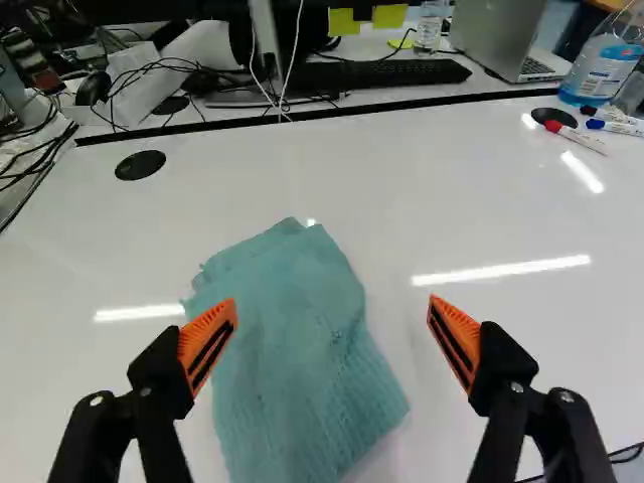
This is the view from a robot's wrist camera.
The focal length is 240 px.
Where in the image do you see any table, and how far from the camera (in inches)?
Answer:
column 483, row 206, 14 inches
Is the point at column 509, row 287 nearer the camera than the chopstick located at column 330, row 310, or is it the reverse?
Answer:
not in this picture
From this vantage point, how far off is the point at column 278, row 371? In inches, please. No need to be exact. Number only.
Answer:
8
Which of the point at column 564, row 287 or the point at column 519, row 27 is the shorter distance from the camera?
Answer:
point at column 564, row 287
